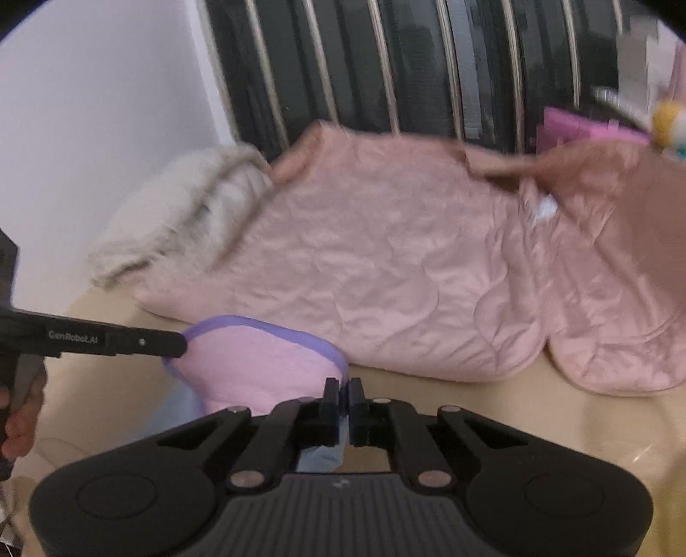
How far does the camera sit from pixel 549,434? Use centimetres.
15.4
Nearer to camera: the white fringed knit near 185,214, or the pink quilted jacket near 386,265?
pink quilted jacket
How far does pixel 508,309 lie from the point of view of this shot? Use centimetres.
22.8
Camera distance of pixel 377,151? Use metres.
0.622
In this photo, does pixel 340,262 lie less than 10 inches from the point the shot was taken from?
No.
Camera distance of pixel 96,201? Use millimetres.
480
